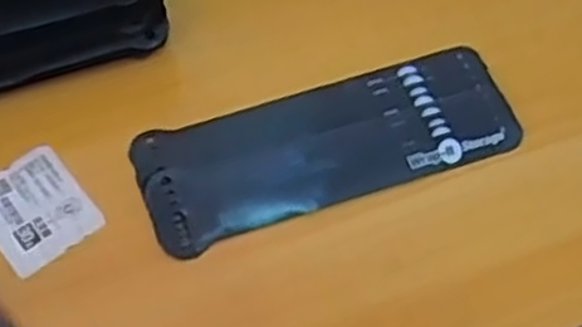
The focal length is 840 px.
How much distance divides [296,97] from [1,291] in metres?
0.180

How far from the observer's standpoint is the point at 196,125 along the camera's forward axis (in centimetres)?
45.5

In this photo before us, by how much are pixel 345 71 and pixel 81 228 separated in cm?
16.6

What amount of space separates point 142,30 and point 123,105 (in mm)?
42

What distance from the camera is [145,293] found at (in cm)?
41.4

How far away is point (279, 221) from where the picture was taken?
435 mm

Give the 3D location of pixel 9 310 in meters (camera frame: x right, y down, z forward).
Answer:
(-0.134, 0.070, 0.409)

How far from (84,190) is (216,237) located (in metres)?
0.073

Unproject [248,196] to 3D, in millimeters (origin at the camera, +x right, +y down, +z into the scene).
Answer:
(-22, 17, 436)

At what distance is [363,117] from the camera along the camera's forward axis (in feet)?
1.501

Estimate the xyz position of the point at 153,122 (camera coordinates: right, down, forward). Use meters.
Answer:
(-0.073, -0.022, 0.456)

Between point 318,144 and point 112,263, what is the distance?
122 mm

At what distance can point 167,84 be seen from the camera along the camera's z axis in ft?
1.554

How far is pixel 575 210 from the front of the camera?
0.464 metres

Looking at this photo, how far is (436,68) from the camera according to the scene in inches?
18.61

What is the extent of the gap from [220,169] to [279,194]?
3.4cm

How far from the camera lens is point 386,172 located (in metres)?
0.442

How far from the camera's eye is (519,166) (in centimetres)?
47.0
